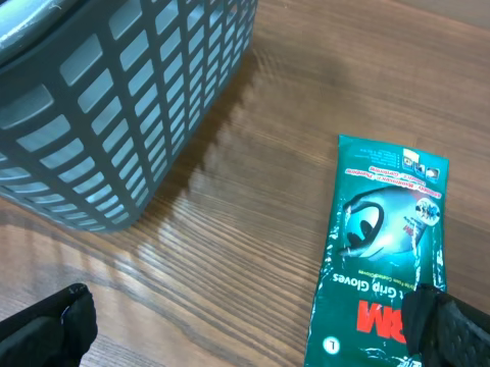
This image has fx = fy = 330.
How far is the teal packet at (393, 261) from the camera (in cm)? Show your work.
Physical span ≈ 12.8 cm
Endpoints: (325, 251), (444, 269)
Span in pixels = sqrt((444 - 325)^2 + (269 - 251)^2) = 120 px
Distance = focal length * physical span / span in pixels = 330 * 12.8 / 120 = 35.2 cm
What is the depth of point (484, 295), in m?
0.36
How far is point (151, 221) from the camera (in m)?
0.37
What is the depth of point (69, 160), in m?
0.19
